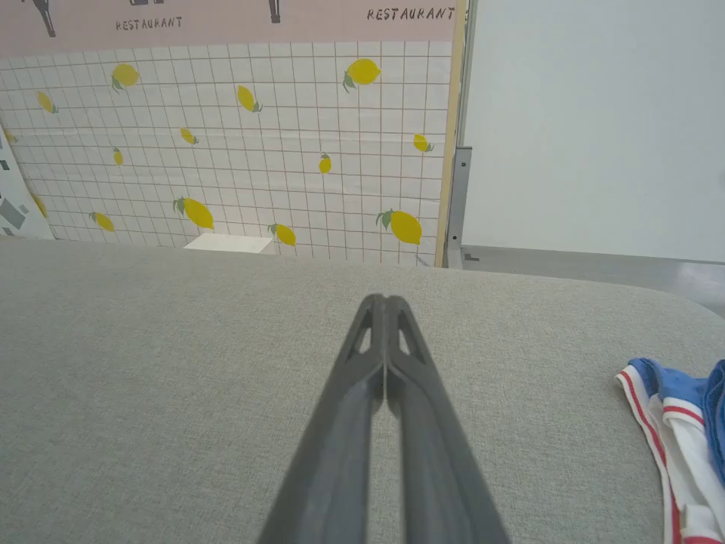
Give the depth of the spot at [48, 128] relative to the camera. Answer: 104.4 centimeters
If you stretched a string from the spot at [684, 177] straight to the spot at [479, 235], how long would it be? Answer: 54.4 centimeters
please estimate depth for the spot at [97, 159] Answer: 105.9 centimeters
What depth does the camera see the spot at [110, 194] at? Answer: 111.4 centimeters
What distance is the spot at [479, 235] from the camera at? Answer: 113.6 centimeters
